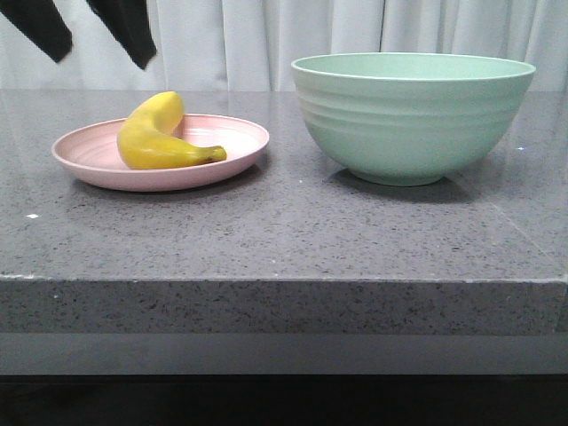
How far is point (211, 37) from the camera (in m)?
0.801
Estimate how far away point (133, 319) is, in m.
0.261
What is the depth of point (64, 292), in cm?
25.4
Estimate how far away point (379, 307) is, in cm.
25.7
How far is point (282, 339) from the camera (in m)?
0.291
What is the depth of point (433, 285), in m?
0.251
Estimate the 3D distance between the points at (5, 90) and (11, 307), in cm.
75.9
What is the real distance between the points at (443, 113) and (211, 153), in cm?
17.5
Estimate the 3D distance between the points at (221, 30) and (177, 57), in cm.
9.6
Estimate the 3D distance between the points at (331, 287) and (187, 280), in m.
0.083
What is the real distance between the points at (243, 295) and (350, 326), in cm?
6.7
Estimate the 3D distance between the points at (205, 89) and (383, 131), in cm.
59.4
